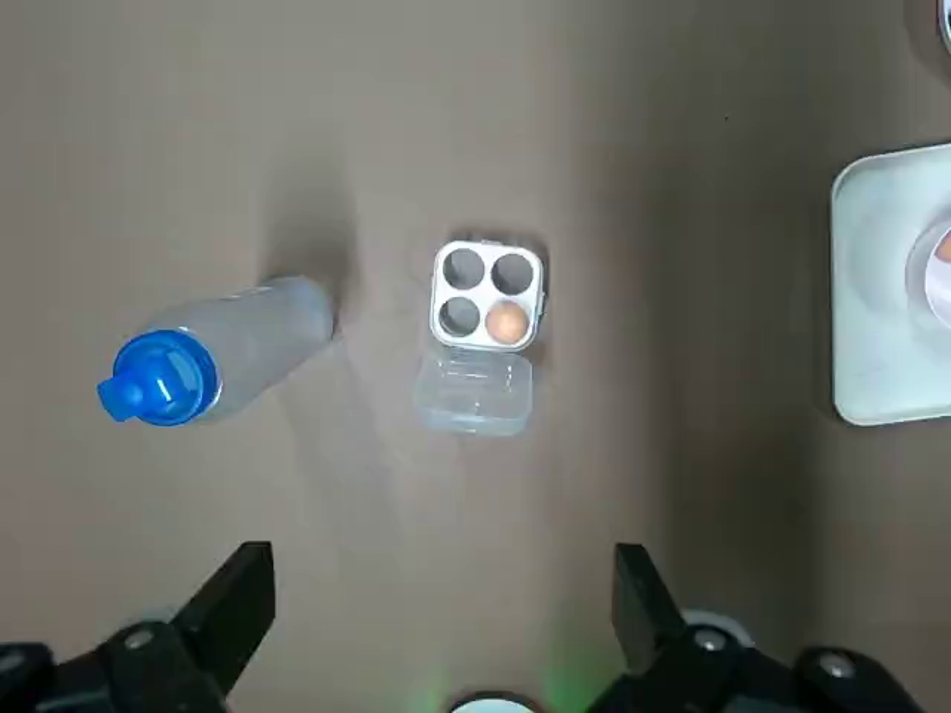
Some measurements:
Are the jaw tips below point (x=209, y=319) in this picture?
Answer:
Yes
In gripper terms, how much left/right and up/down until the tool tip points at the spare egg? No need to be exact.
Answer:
Right: 0.03 m and up: 0.04 m
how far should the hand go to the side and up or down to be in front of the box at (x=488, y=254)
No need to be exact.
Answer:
Right: 0.01 m and up: 0.10 m
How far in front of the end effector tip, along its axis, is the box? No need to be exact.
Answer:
Approximately 0.41 m
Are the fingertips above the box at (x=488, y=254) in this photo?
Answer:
No
